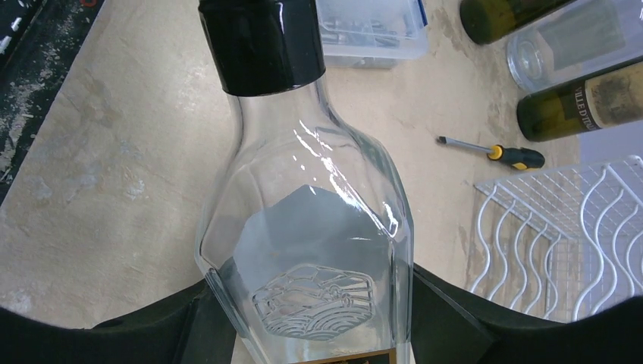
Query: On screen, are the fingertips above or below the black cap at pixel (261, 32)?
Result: The fingertips appear below the black cap at pixel (261, 32) in the shot.
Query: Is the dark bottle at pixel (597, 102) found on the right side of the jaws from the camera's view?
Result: yes
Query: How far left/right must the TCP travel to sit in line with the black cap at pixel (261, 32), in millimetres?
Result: Something like 12 millimetres left.
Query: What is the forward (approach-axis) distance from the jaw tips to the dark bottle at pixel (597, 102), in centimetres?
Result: That'd be 27.6 centimetres.
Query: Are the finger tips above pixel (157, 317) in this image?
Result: Yes.
